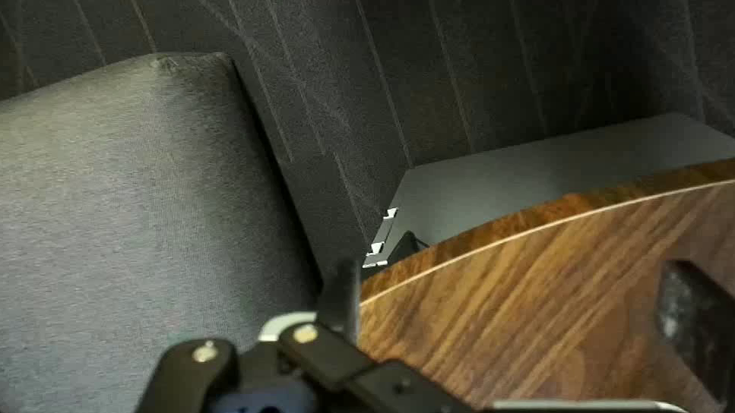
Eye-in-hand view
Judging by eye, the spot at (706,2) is 106cm from the camera.
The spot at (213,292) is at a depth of 105cm.
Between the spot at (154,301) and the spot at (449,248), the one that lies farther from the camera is the spot at (154,301).
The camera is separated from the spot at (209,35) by 130cm.
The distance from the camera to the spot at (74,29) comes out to 137cm.
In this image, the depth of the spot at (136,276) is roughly 104cm.
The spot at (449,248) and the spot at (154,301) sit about 96cm from each other.
